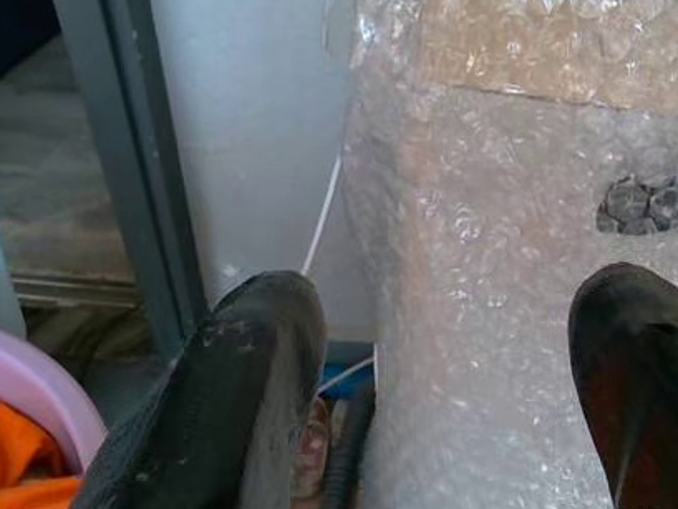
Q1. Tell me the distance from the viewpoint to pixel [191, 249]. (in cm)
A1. It's 96.8 centimeters away.

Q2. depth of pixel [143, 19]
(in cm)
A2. 77.3 centimeters from the camera.

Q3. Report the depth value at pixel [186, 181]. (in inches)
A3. About 36.2 inches.

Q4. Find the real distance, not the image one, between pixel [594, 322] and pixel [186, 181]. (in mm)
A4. The distance is about 867 millimeters.

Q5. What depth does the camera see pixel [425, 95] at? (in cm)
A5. 19.8 centimeters, roughly.

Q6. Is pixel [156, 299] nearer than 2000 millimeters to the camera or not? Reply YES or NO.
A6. YES

